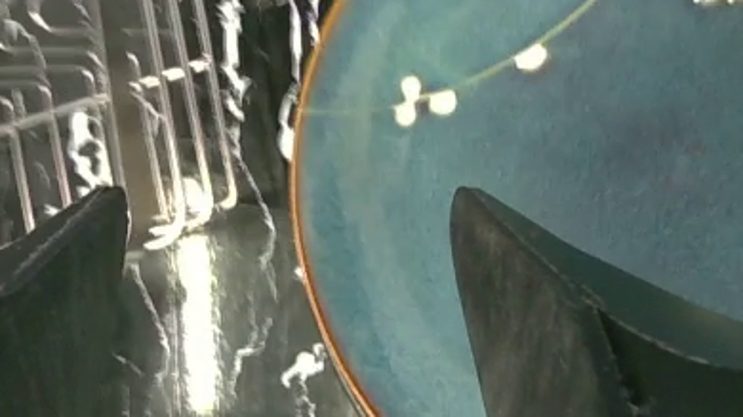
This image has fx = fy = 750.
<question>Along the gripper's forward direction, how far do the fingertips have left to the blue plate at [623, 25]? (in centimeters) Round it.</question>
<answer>8cm.</answer>
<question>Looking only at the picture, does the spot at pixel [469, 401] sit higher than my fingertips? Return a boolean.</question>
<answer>False.</answer>
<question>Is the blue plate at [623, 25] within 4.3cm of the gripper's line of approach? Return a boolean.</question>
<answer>False</answer>
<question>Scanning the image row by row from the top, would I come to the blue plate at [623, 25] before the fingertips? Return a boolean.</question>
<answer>True.</answer>
